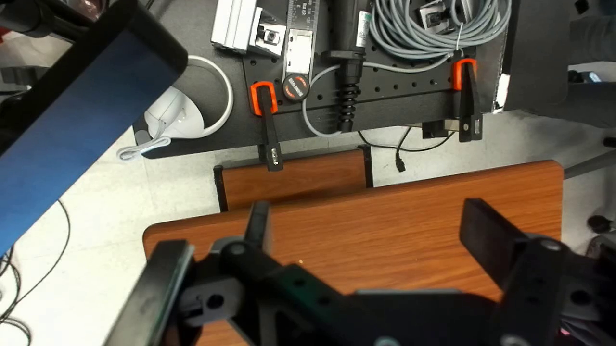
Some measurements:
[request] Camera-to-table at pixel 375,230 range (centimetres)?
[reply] 49.0
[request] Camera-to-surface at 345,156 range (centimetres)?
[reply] 115.8
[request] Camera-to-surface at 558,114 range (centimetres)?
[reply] 109.6
